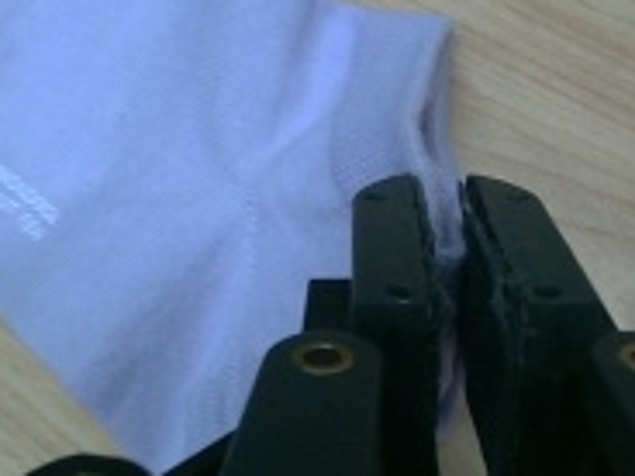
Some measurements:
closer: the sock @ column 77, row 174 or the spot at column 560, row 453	The spot at column 560, row 453
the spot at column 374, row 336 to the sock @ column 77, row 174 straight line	9.1 cm
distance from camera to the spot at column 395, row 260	8.4 cm
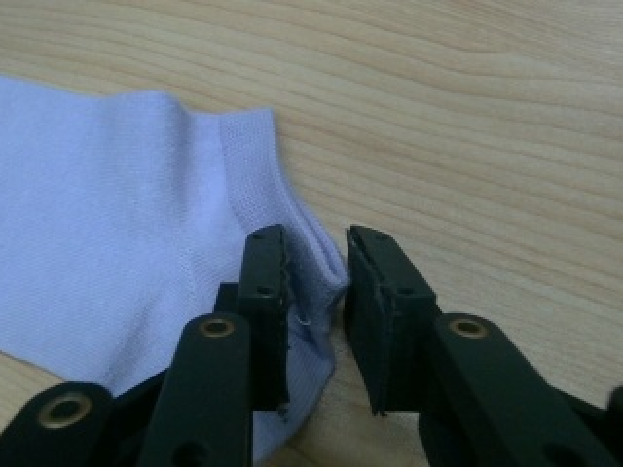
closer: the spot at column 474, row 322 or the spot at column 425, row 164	The spot at column 474, row 322
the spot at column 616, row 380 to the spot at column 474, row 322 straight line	6.0 cm
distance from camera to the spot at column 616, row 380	10.5 cm
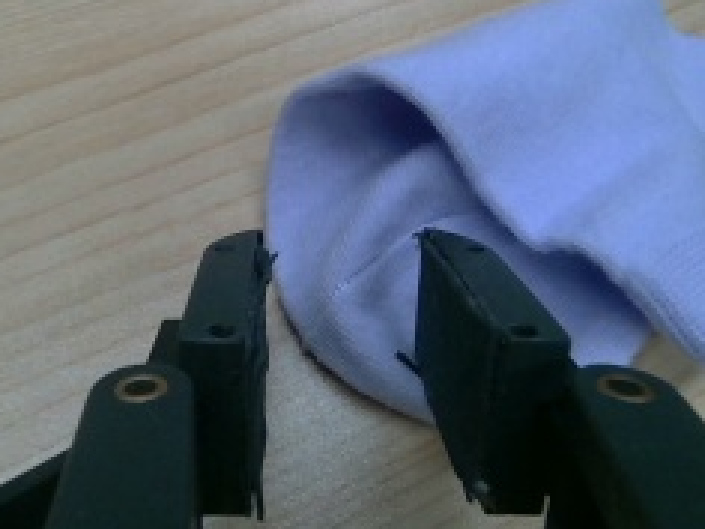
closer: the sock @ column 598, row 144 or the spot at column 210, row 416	The spot at column 210, row 416
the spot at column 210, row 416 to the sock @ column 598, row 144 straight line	9.1 cm
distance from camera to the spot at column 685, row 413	6.8 cm
